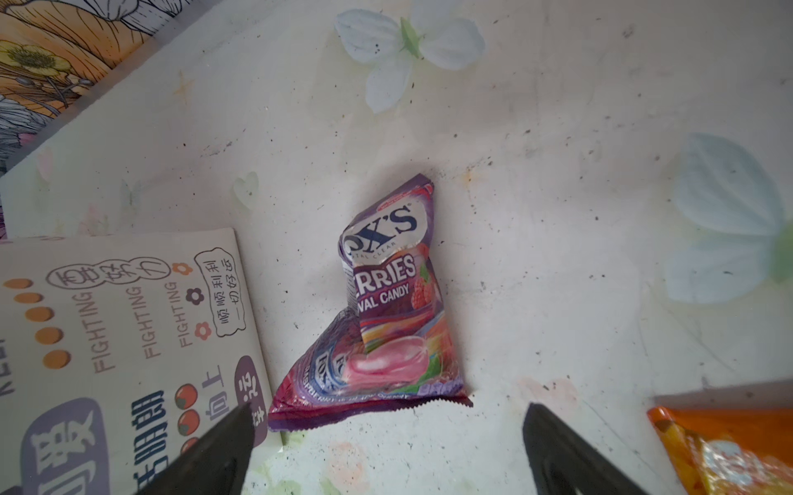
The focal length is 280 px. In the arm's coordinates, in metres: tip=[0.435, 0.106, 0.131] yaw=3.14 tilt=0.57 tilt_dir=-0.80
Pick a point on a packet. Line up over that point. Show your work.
Packet: pixel (381, 361)
Spot straight below the gripper: (437, 346)
Error right in the image ≈ -0.020 m
Error up in the image ≈ 0.002 m
Image right, in the arm's axes = (cos(yaw), sin(yaw)) = (cos(3.14), sin(3.14)) = (-1.000, 0.002)
Image up, in the arm's axes = (-sin(yaw), cos(yaw)) = (-0.002, -1.000)
Move = error right × image right + error up × image up = -0.020 × (-1.000, 0.002) + 0.002 × (-0.002, -1.000) = (0.020, -0.002) m
New position = tip + move = (0.435, 0.106) + (0.020, -0.002) = (0.455, 0.104) m
Length of the move = √(0.020² + (-0.002)²) = 0.02010 m
Lined up before the move (within 0.02 m)? 0.02010 ≥ 0.02, so no
